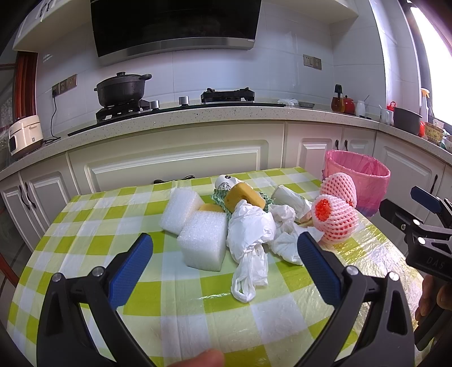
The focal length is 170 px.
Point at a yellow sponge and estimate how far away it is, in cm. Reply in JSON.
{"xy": [242, 190], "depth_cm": 29.8}
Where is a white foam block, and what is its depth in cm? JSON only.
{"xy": [201, 240], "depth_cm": 21.3}
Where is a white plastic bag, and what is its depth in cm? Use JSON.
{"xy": [251, 227], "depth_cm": 22.9}
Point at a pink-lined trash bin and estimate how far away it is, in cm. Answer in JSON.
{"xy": [371, 176], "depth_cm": 32.8}
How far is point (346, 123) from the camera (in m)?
0.530
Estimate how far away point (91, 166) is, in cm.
44.6
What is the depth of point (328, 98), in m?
1.071
